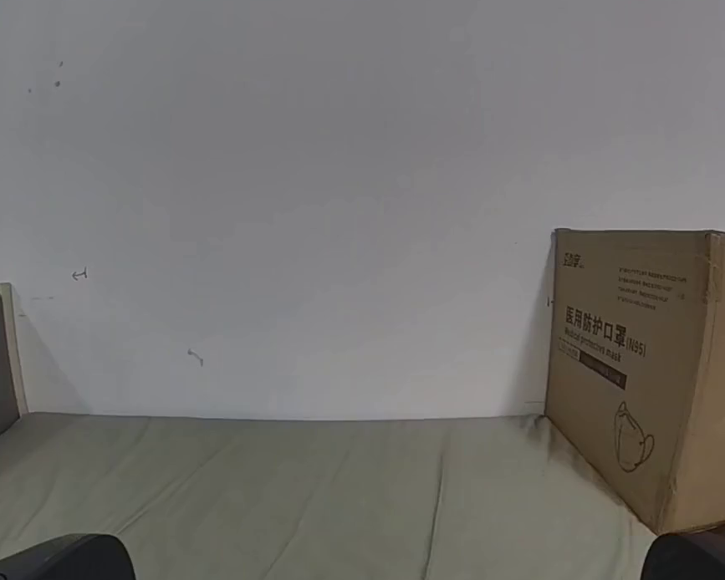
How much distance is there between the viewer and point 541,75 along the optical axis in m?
1.098

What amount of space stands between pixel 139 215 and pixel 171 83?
1.139 ft

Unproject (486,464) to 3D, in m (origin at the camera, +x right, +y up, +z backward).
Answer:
(0.252, -0.355, -0.903)

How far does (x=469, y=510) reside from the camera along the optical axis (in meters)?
0.736

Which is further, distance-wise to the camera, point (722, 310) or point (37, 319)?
point (37, 319)

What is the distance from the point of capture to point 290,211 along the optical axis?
3.721 ft

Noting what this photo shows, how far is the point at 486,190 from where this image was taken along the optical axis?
1.134 meters

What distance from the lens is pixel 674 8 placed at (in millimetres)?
1057

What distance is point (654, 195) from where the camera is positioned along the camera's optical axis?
3.722ft

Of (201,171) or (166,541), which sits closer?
(166,541)

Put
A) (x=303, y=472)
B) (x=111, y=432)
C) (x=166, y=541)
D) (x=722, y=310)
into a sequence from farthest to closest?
(x=111, y=432) > (x=303, y=472) > (x=166, y=541) > (x=722, y=310)

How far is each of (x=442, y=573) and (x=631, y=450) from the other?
423 mm

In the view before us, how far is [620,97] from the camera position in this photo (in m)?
1.101

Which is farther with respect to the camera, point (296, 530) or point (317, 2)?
point (317, 2)

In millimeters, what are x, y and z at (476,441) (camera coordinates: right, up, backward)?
(259, -345, -1024)

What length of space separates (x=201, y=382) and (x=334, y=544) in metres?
0.663

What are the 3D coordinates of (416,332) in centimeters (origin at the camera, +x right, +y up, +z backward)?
(13.3, -10.4, -117.0)

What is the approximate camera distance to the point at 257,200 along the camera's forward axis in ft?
3.710

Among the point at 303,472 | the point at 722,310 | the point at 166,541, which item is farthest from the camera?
the point at 303,472

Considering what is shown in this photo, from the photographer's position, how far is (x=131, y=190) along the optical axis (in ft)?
3.675

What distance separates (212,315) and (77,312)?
0.400m

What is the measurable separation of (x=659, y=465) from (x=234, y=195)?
1.068 meters

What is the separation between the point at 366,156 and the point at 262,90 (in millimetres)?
311
